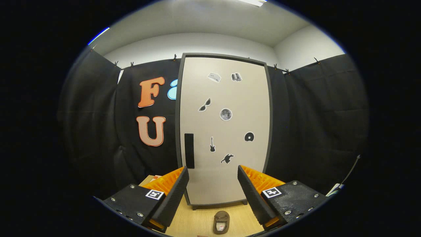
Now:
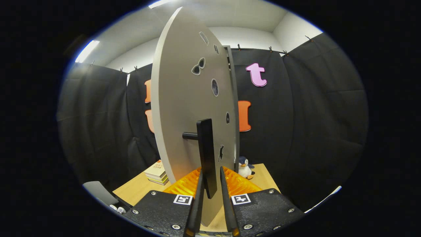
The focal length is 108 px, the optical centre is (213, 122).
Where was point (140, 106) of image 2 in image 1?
[131, 110]
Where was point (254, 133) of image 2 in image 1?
hidden
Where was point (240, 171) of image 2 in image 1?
hidden
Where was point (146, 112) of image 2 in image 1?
[138, 118]
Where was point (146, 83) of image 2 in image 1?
[142, 83]
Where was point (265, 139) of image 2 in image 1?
hidden
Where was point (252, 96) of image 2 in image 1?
hidden
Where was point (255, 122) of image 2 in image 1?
hidden
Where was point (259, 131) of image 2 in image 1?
hidden
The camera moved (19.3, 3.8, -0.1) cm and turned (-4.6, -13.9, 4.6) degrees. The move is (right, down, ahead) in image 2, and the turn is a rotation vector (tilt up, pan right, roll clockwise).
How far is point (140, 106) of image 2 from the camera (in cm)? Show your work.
Same point in image 1: (131, 110)
Lens distortion: too large to triangulate
Estimated depth ≈ 89.3 cm
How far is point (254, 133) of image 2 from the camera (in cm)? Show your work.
Same point in image 1: hidden, so can't triangulate
Estimated depth ≈ 81.5 cm
